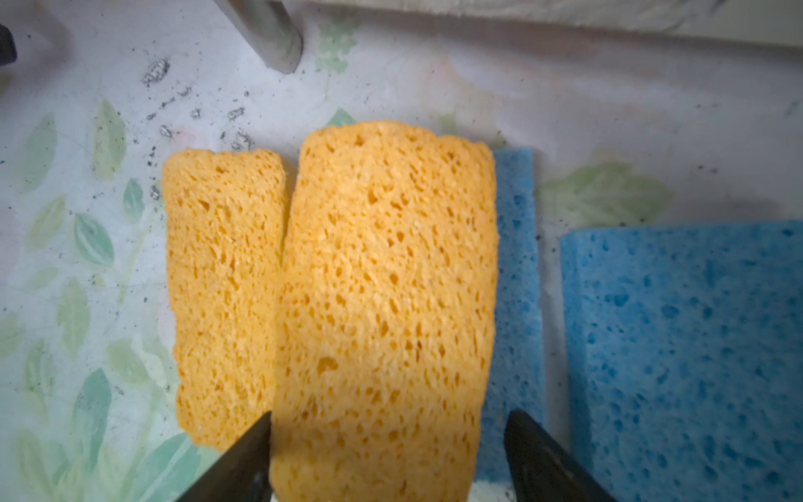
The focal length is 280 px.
How far does the yellow sponge at pixel [389, 295] lie from the point of view of this shot? I need it in millimeters. A rough figure will do.
Answer:
82 millimeters
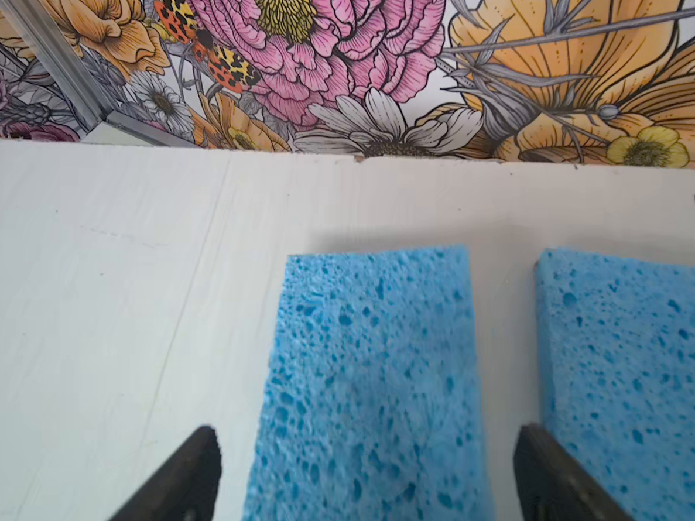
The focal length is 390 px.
How far does the blue sponge at pixel [369, 453] lie from the point of view of this shot? I need it in millimeters. A rough figure will do.
Answer:
130 millimeters
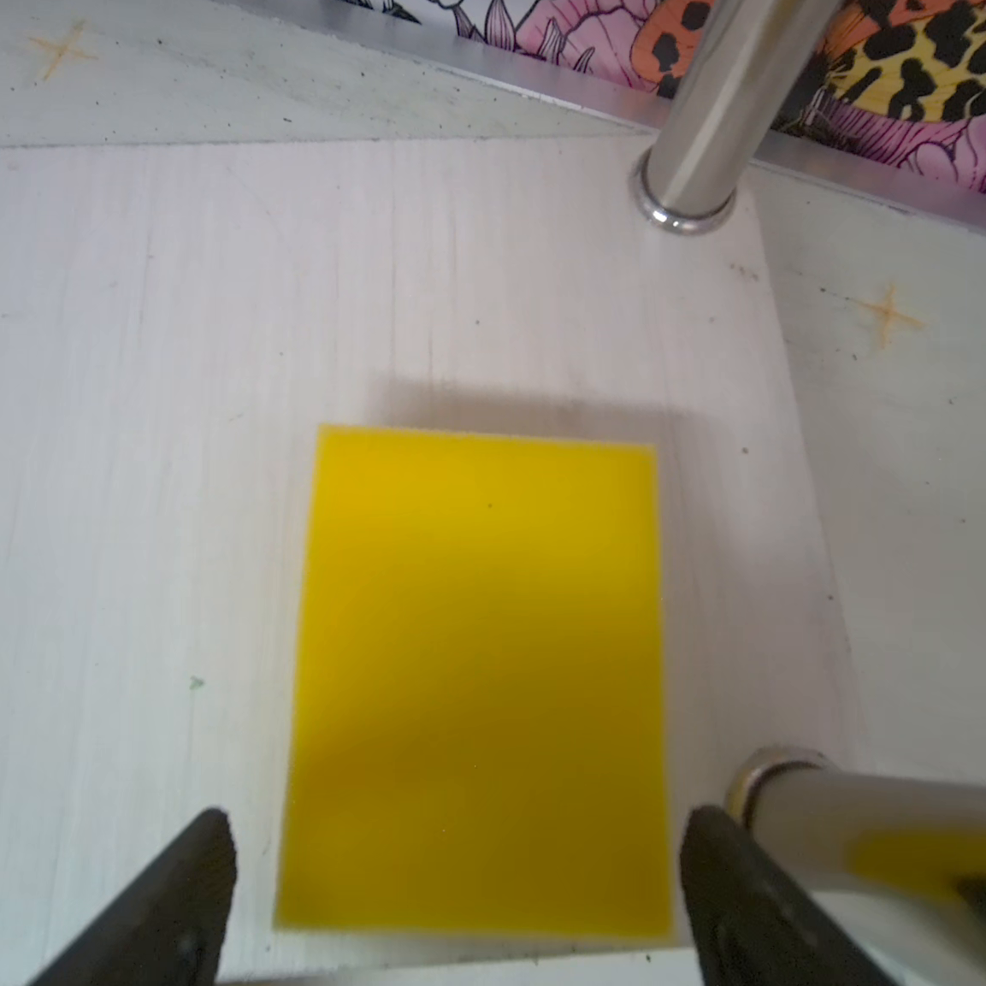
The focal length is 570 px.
How far does the yellow sponge at pixel [477, 811] lie from the point of view of this shot? I need it in millimeters. A rough figure will do.
Answer:
104 millimeters
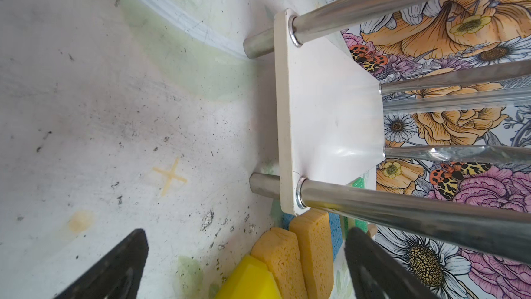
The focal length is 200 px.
How far does the yellow sponge at pixel [276, 249] lie from the point of view of this shot? I need it in millimeters. A rough figure will do.
Answer:
231 millimeters
